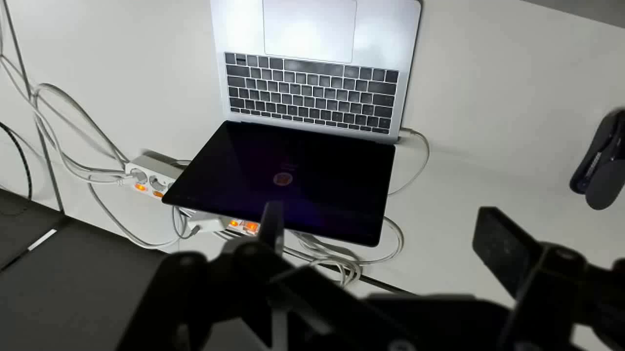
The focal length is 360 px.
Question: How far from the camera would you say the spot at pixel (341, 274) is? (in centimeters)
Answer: About 77.2 cm.

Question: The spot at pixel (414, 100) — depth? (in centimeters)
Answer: It's 54.1 cm away.

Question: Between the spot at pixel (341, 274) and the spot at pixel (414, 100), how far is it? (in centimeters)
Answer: Around 41.1 cm.

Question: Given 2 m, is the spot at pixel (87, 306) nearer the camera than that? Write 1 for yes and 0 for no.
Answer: 1

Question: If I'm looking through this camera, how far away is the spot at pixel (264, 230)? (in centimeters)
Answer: Maybe 13.1 cm.

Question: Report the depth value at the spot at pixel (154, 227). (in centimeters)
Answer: About 87.9 cm from the camera.

